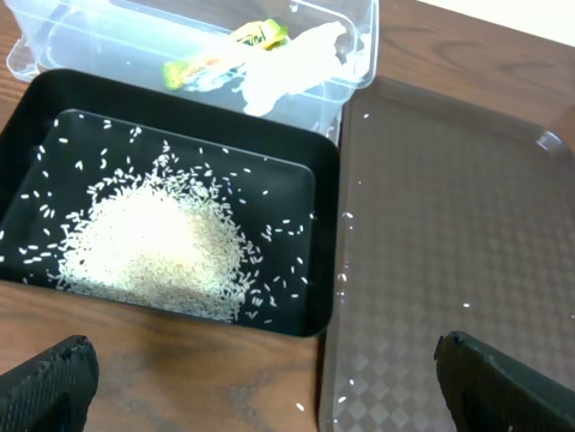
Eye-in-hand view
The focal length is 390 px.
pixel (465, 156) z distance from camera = 18.0 inches.
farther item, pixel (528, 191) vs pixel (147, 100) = Pixel (528, 191).
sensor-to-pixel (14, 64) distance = 13.3 inches.
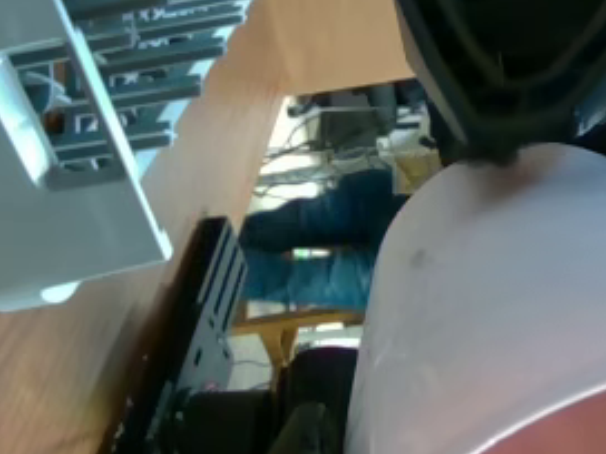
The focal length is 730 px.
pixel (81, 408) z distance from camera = 16.9 inches.
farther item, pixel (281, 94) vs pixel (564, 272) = Pixel (281, 94).
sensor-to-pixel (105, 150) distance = 12.0 inches.
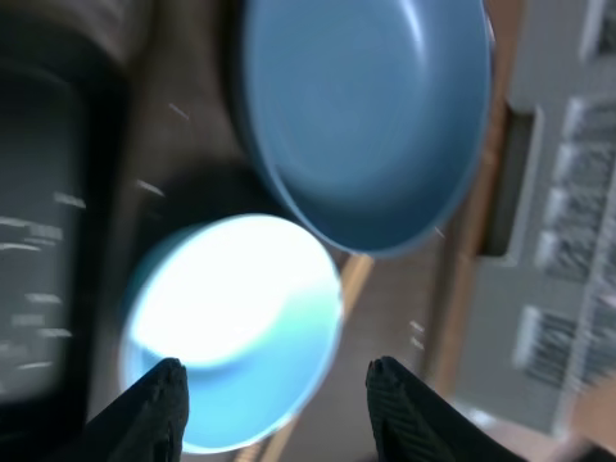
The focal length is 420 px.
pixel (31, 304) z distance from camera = 7.0 inches.
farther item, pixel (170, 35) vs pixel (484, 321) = Pixel (484, 321).
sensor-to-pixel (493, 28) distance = 15.4 inches.
